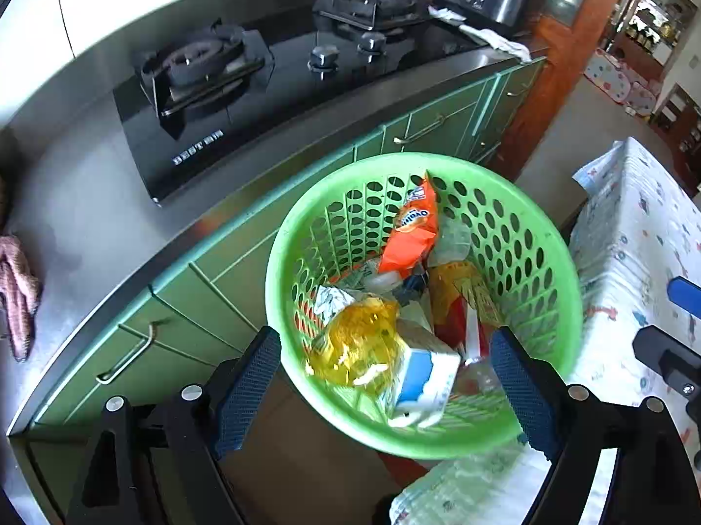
Which way the green perforated basket near <555, 276> moves to reach the crumpled yellow wrapper near <356, 344>, left or right in the image: left.
the depth move for the crumpled yellow wrapper near <356, 344> to reach the white patterned cloth near <643, 246>, relative to the camera, is farther
from the camera's view, the white patterned cloth near <643, 246> is, relative to the orange snack packet near <413, 232>, on the right.
The way the white patterned cloth near <643, 246> must go, vertically in the frame, to land at the crumpled yellow wrapper near <356, 344> is down.
In image terms, the vertical direction the crumpled yellow wrapper near <356, 344> must move to reach the orange snack packet near <413, 232> is up.
